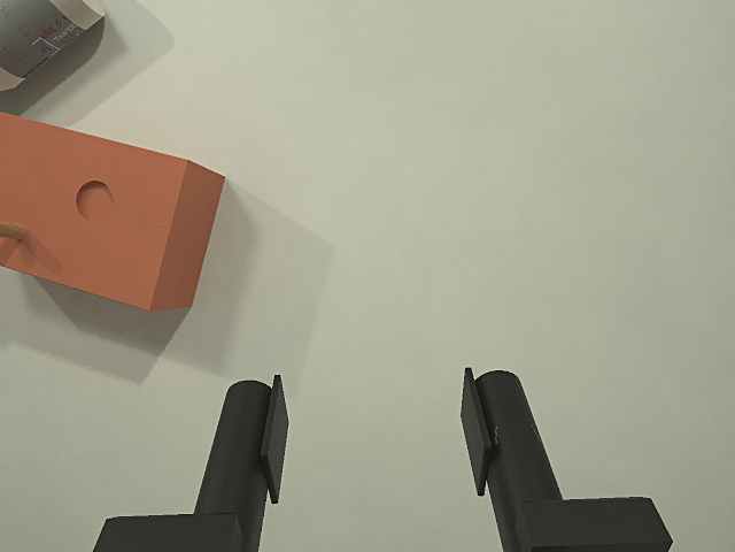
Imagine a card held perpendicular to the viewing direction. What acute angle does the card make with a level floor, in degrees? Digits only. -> 9
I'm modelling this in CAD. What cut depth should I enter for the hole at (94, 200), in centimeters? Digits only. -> 0.4
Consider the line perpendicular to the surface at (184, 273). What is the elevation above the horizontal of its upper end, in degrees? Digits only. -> 0
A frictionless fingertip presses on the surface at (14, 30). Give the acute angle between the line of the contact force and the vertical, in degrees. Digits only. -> 38
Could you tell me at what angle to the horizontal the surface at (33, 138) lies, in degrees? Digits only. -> 0
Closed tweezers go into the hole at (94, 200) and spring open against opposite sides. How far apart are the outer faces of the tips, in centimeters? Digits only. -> 2.4
